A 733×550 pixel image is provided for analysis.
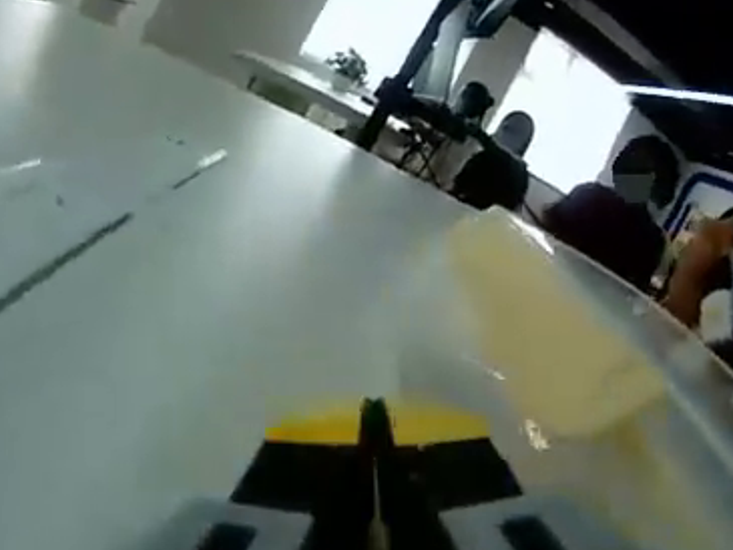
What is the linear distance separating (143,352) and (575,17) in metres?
5.24

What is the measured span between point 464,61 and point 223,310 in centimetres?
513.2

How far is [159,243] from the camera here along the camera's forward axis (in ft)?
0.59

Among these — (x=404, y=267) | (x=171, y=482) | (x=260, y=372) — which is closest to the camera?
(x=171, y=482)

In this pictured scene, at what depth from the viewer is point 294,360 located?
165mm

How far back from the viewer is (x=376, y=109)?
3.182 ft

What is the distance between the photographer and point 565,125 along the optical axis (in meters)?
4.72

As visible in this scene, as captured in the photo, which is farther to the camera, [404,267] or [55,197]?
[404,267]

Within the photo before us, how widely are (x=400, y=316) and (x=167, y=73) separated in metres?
0.51

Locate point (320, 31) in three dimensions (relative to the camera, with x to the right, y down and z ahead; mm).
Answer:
(-523, -2658, 4087)

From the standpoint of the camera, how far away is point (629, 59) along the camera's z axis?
3.90m

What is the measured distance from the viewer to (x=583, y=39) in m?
4.10

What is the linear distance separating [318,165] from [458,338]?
11.64 inches

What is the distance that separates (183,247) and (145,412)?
10.1cm

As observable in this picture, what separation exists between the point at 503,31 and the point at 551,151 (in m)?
1.63

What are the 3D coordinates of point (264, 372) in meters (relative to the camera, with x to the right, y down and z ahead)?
(-0.037, 0.036, 0.149)

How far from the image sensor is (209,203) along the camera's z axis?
0.804 feet

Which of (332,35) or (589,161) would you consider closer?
(332,35)

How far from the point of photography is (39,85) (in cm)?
23.7

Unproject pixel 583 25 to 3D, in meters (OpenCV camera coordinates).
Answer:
(2.548, -2.771, 3.787)

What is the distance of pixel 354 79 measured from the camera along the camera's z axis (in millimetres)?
3259

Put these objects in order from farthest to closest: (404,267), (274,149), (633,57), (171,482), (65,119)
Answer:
1. (633,57)
2. (274,149)
3. (404,267)
4. (65,119)
5. (171,482)

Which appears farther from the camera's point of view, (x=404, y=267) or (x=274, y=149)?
(x=274, y=149)
